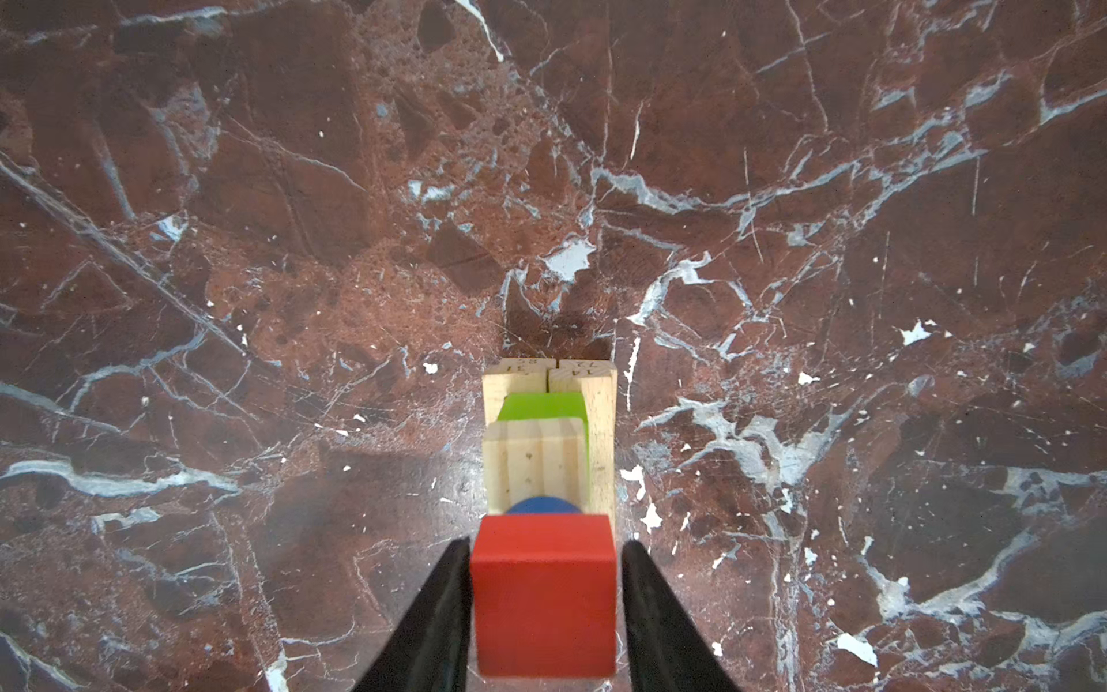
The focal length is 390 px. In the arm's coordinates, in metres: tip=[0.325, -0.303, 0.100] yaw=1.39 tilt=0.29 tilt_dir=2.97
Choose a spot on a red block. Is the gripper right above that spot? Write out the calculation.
Red block: at (543, 558)
Spot straight below the gripper: (547, 569)
Error right in the image ≈ -0.001 m
Error up in the image ≈ 0.013 m
Image right, in the arm's axes = (cos(yaw), sin(yaw)) = (cos(1.39), sin(1.39)) = (0.180, 0.984)
Image up, in the arm's axes = (-sin(yaw), cos(yaw)) = (-0.984, 0.180)
Move = error right × image right + error up × image up = -0.001 × (0.180, 0.984) + 0.013 × (-0.984, 0.180) = (-0.013, 0.001) m
New position = tip + move = (0.325, -0.303) + (-0.013, 0.001) = (0.312, -0.302) m
Distance to move = √((-0.013)² + 0.001²) = 0.013 m
Lined up (within 0.02 m)? 0.013 < 0.02, so yes
